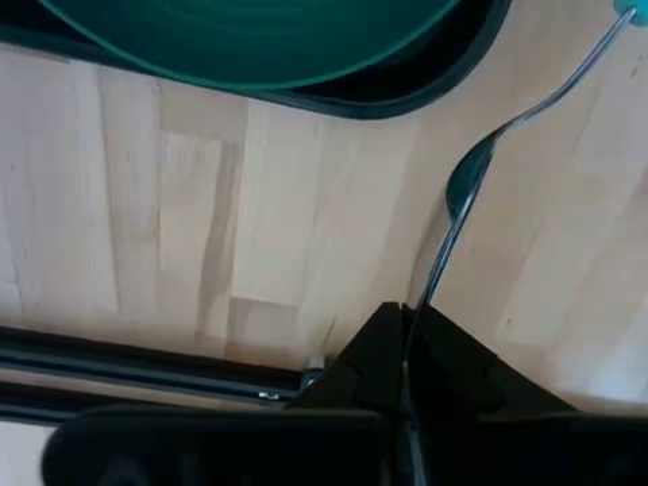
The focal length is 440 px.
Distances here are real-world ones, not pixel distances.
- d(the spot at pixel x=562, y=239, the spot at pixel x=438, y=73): 145 mm
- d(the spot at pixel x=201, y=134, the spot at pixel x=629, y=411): 393 mm
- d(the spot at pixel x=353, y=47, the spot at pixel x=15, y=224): 245 mm
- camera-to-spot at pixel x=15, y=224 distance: 295 mm
